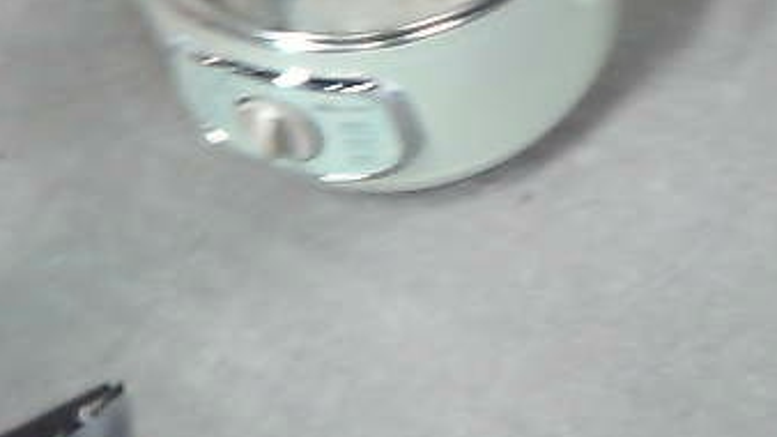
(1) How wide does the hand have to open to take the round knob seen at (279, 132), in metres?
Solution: Approximately 0.034 metres.
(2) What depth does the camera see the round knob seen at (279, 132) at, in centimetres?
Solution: Approximately 46.5 centimetres.
